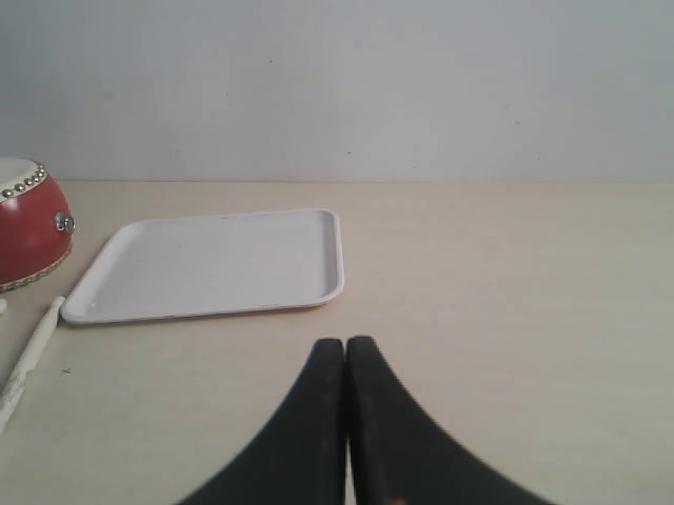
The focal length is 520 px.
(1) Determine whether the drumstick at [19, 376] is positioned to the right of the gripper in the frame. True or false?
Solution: False.
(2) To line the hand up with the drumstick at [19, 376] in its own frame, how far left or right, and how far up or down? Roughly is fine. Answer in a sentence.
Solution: Move 10 inches to the left and 7 inches down.
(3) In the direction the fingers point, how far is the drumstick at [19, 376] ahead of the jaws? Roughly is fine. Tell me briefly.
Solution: 10 inches more.
